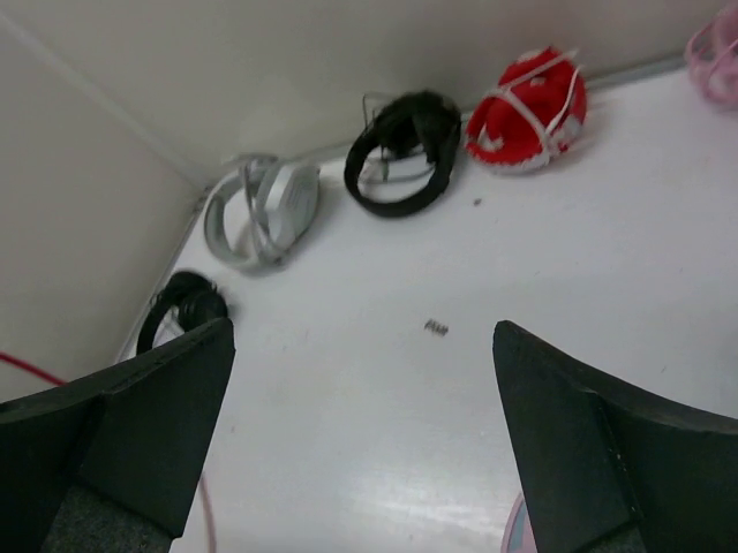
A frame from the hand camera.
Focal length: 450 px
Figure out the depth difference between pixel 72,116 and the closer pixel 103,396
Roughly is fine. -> 704mm
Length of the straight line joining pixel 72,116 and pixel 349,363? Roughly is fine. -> 691mm
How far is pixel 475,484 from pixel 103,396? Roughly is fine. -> 352mm
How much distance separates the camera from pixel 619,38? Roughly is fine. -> 527mm
